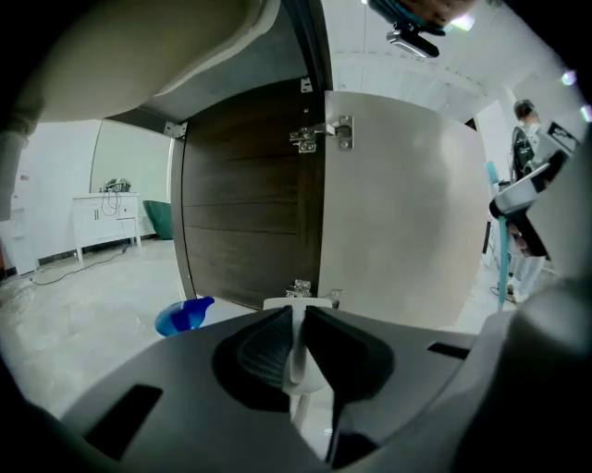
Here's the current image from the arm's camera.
Operator: Estimate the true distance between the dark wood door at 245,203 and point 400,317.
Robot: 15.0 inches
Operator: Which is the more faraway one, point 379,127 or the dark wood door at 245,203?
Robot: The dark wood door at 245,203
Operator: is the camera less than 5 inches away from point 422,210
Write 1 for yes and 0 for no.
Robot: 0
Operator: If I'm looking through this camera, how far away is point 254,201?
Robot: 10.4 inches
Operator: camera to point 252,115 distance pls
Robot: 9.2 inches
